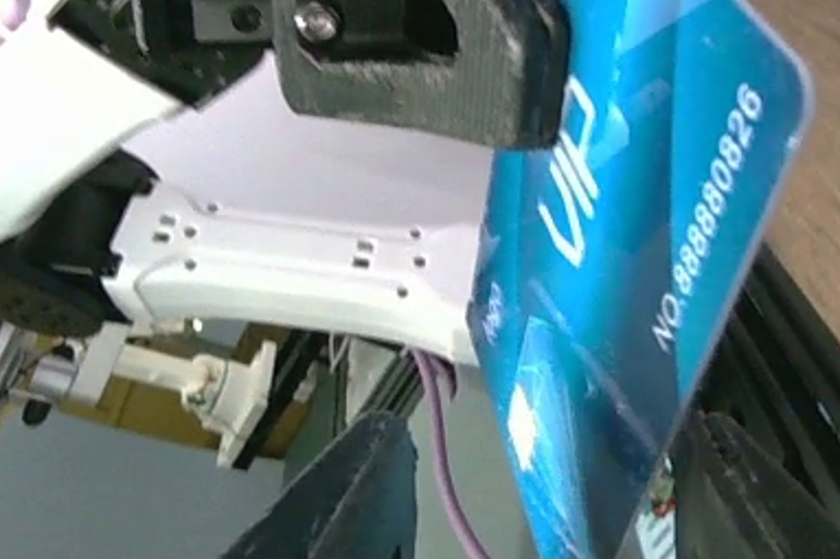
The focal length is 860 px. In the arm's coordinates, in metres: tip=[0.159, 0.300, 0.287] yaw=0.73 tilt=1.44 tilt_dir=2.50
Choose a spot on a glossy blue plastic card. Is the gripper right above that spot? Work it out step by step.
Glossy blue plastic card: pixel (634, 264)
Where the gripper would land: (602, 484)
Gap right in the picture ≈ 0.025 m
Gap up in the picture ≈ 0.008 m
Picture right, in the arm's axes = (cos(yaw), sin(yaw)) = (cos(0.73), sin(0.73)) = (0.745, 0.667)
Picture up, in the arm's axes = (-sin(yaw), cos(yaw)) = (-0.667, 0.745)
Move = gap right · picture right + gap up · picture up = 0.025 · (0.745, 0.667) + 0.008 · (-0.667, 0.745) = (0.013, 0.023) m
Target = tip + move = (0.159, 0.300) + (0.013, 0.023) = (0.172, 0.323) m
Length of the move = √(0.013² + 0.023²) = 0.026 m
Lined up (within 0.02 m)? 0.026 ≥ 0.02, so no
